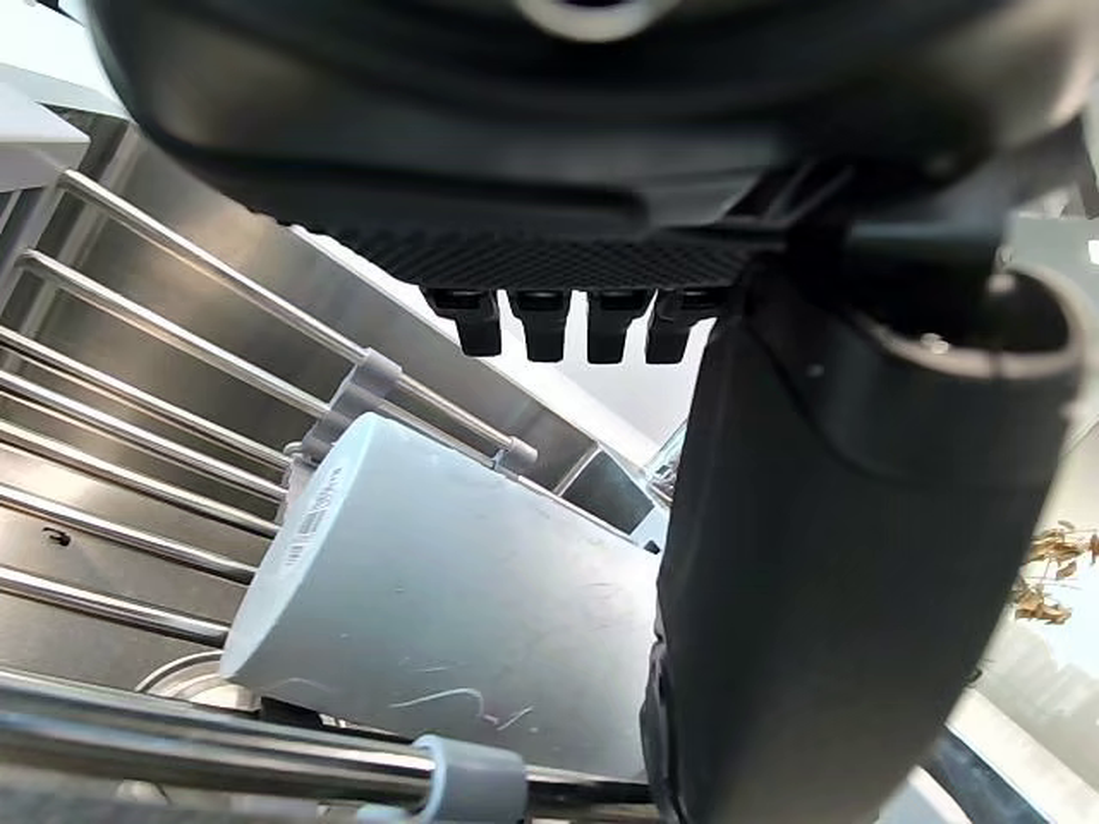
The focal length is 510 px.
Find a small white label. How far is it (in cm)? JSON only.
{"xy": [318, 507], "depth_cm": 12.5}
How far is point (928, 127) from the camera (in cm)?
4.3
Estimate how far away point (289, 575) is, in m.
0.118
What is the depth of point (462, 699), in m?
0.120
